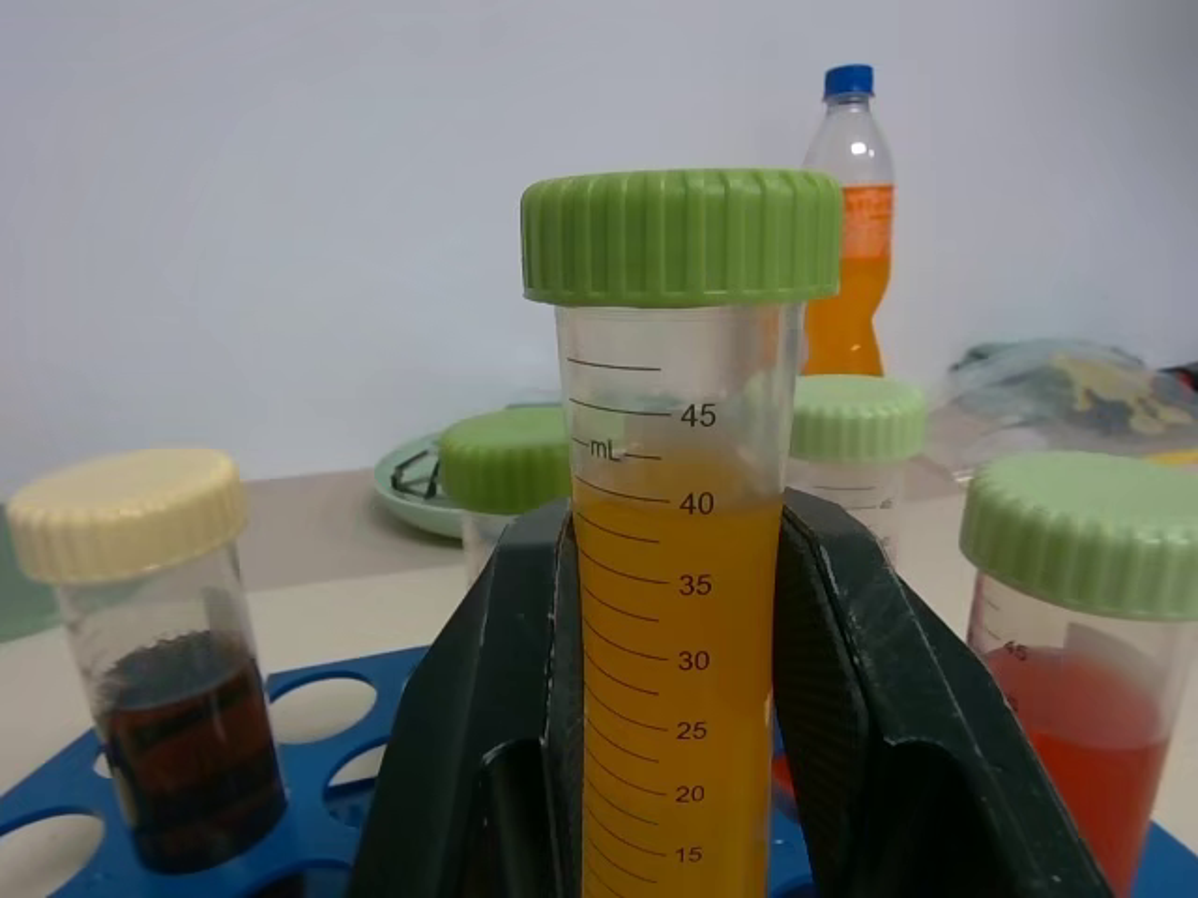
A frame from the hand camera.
With the green cap at pixel [717, 234] as the reference, the cream cap at pixel [109, 519] lies to the left in the picture.
toward the cream cap at pixel [109, 519], the camera-relative depth direction for the green cap at pixel [717, 234]: farther
In image terms, the vertical direction the green cap at pixel [717, 234] must move to reach the cream cap at pixel [109, 519] is down.
